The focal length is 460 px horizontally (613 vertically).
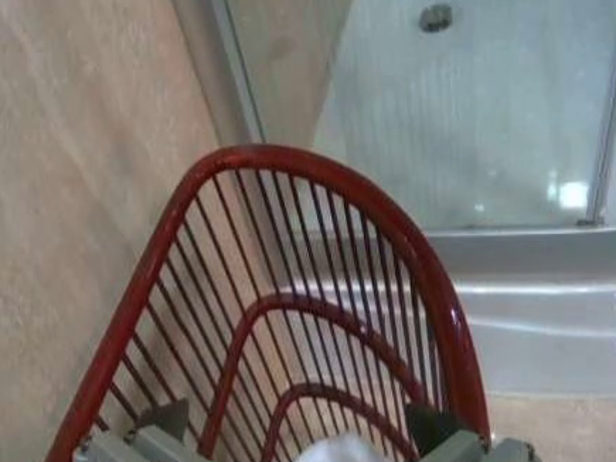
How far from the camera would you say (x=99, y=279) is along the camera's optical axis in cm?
36.5

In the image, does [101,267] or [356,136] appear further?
[356,136]

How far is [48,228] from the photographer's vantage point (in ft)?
1.051

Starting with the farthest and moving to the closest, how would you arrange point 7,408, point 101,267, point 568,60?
point 568,60 → point 101,267 → point 7,408

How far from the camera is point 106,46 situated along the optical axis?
369 millimetres

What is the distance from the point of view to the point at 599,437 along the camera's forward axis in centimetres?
56.2

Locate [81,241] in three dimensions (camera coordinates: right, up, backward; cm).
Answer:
(-17.8, -0.6, -34.7)

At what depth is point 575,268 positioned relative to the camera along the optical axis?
522mm

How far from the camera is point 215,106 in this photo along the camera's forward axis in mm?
496

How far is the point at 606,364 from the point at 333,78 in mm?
402

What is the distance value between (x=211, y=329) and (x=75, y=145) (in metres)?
0.185

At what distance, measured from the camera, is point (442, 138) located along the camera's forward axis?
0.511 meters

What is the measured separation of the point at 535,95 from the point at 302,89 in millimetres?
230

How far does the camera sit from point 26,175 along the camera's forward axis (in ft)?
0.996

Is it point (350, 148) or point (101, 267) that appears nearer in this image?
point (101, 267)

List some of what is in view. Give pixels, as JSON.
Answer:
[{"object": "towel", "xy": [333, 451]}]

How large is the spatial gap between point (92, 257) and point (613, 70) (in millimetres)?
459

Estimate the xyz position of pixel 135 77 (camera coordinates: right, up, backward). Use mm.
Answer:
(-153, 101, -399)
